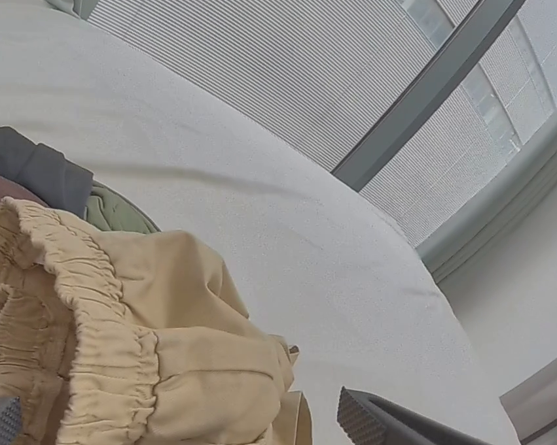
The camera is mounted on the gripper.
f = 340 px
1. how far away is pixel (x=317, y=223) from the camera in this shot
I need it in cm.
82.3
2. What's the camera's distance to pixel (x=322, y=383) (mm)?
412
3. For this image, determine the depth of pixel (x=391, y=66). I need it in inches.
56.6
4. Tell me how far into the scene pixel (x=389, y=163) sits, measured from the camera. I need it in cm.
160.5
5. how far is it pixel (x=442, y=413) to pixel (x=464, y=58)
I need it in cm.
136.7
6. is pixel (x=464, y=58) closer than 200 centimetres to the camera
yes
